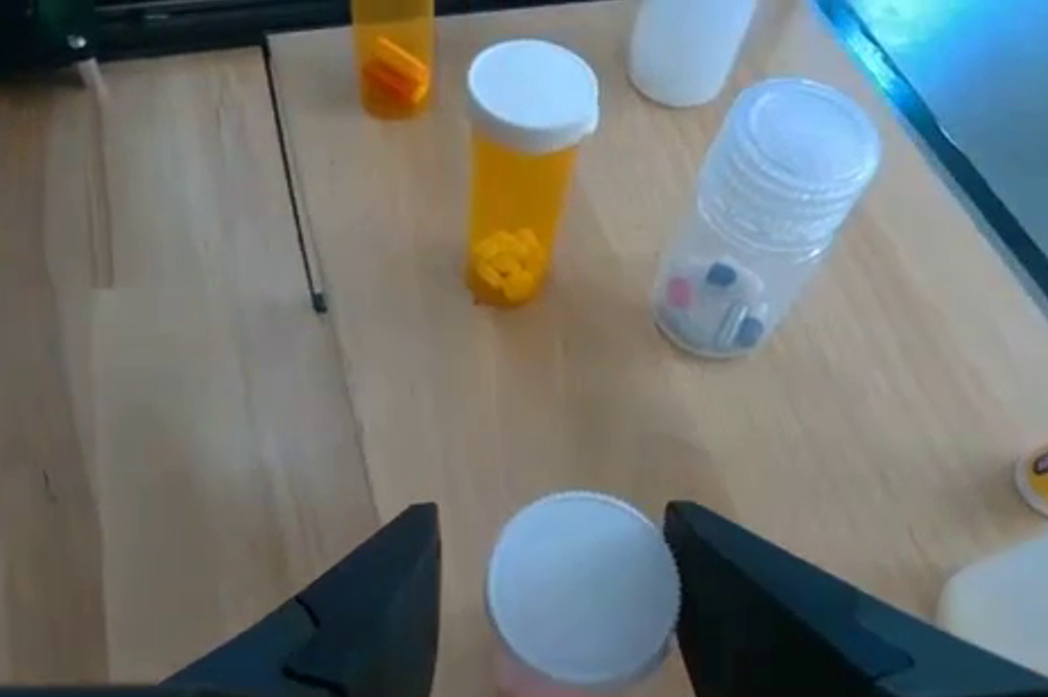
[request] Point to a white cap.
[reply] (582, 591)
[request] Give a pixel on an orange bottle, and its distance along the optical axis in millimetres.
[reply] (521, 166), 150 mm
